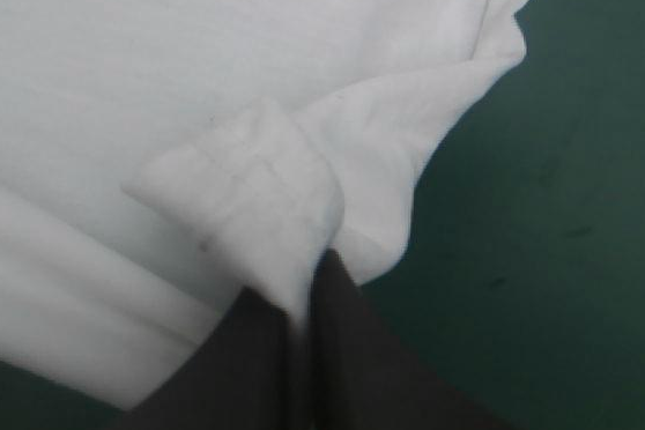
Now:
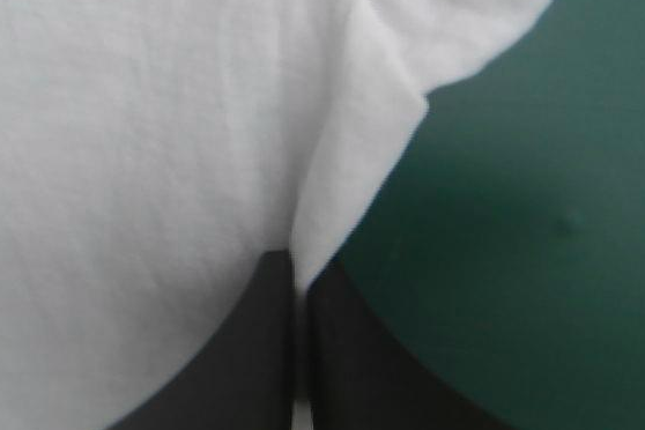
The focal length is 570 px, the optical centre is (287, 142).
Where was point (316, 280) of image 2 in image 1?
on the gripper
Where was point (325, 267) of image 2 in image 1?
on the gripper
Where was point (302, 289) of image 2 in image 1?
on the gripper
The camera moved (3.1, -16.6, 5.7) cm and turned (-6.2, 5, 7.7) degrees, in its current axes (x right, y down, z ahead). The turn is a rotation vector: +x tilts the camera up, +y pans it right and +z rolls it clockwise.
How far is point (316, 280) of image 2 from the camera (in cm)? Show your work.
Same point in image 1: it moves with the camera, so can't triangulate
Estimated depth ~ 10.3 cm
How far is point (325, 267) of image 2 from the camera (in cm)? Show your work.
Same point in image 1: it moves with the camera, so can't triangulate
Estimated depth ~ 10.8 cm
